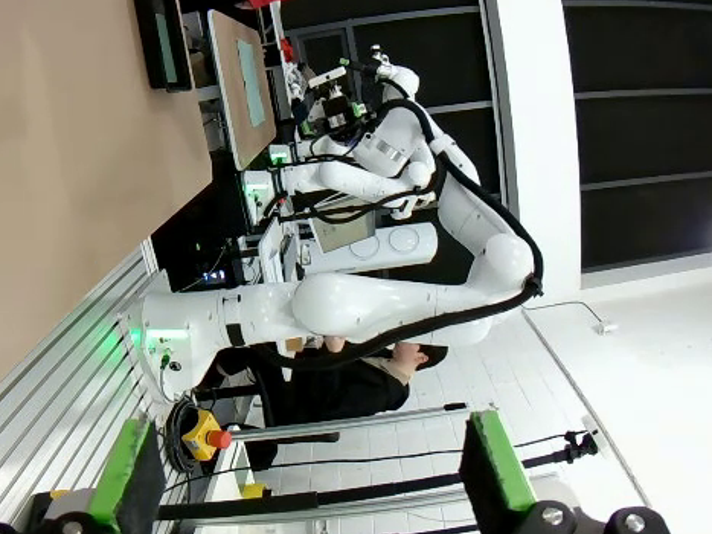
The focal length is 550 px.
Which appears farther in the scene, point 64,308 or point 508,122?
point 508,122

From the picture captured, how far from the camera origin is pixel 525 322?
4.862 meters

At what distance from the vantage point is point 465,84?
4.730 m

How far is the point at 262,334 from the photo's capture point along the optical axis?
0.968m

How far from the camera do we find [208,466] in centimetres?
108.1

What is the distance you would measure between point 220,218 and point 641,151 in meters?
4.571

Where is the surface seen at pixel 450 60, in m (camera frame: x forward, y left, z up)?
(4.653, -0.860, 1.833)

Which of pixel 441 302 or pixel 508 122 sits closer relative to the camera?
pixel 441 302

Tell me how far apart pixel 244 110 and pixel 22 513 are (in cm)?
186.3

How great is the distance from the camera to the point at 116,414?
0.811m

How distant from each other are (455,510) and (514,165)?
307.4 centimetres

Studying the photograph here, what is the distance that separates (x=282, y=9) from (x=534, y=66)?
2225 millimetres

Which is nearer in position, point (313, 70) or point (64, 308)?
point (64, 308)

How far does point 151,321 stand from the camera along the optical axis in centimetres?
93.2

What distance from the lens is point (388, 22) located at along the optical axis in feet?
14.817

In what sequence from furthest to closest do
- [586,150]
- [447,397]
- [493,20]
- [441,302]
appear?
[586,150] > [493,20] > [447,397] > [441,302]

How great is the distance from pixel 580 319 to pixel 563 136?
164.2 centimetres

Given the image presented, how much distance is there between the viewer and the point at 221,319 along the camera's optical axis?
0.950m

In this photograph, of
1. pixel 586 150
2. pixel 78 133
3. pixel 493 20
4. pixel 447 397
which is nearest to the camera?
pixel 78 133

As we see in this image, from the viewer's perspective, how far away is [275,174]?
2.097 m

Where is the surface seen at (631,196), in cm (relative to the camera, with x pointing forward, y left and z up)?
(509.7, -279.7, 71.4)

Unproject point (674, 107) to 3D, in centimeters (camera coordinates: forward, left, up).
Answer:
(479.4, -323.8, 159.6)

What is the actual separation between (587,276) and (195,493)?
5023 millimetres
